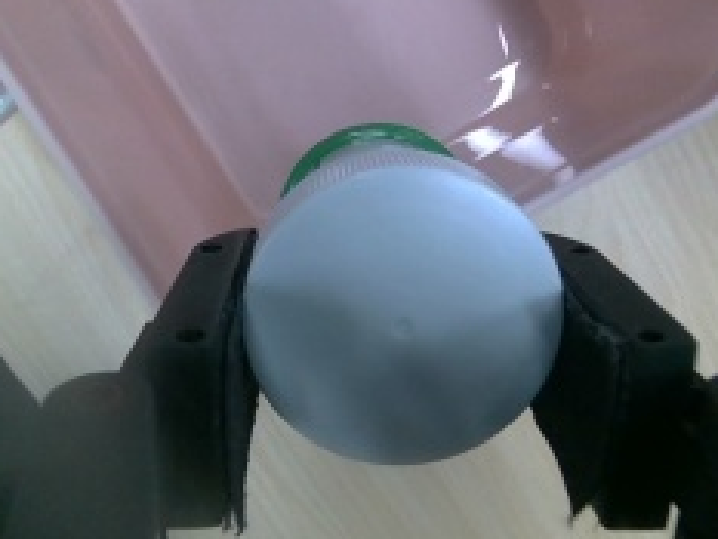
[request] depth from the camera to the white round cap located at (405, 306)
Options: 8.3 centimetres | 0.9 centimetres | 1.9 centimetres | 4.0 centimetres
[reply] 8.3 centimetres
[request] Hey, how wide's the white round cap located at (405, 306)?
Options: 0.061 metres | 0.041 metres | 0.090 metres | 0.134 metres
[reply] 0.041 metres
